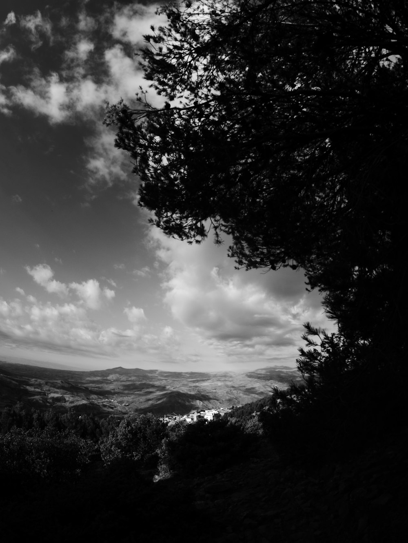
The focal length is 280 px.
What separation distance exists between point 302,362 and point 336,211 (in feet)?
10.6

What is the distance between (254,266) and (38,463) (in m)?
9.37

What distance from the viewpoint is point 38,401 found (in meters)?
62.3

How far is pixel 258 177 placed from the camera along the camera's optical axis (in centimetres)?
588

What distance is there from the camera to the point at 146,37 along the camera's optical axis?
5.48 m

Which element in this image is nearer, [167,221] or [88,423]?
[167,221]

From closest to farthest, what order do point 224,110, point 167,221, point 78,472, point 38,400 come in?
point 224,110, point 167,221, point 78,472, point 38,400

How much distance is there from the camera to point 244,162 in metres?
5.39

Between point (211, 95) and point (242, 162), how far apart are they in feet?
4.73

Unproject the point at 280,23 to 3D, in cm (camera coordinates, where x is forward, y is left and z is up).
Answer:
(511, -139, 448)

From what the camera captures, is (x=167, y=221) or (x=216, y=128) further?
(x=167, y=221)

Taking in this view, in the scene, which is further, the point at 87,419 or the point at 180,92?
the point at 87,419

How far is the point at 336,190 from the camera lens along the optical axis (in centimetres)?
620

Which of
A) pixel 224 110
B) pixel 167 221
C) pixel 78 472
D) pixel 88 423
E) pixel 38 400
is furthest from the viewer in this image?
pixel 38 400

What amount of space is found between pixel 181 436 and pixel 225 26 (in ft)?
41.8

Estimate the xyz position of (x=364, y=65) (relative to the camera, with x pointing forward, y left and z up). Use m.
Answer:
(5.38, -3.06, 3.91)

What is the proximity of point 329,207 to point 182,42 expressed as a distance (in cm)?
445

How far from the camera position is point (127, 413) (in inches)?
2410

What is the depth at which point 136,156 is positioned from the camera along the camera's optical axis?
230 inches

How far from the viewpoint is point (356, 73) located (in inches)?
220

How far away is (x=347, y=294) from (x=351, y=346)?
1093mm

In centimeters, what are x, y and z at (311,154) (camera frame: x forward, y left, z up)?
(586, -222, 242)

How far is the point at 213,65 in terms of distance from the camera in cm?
562
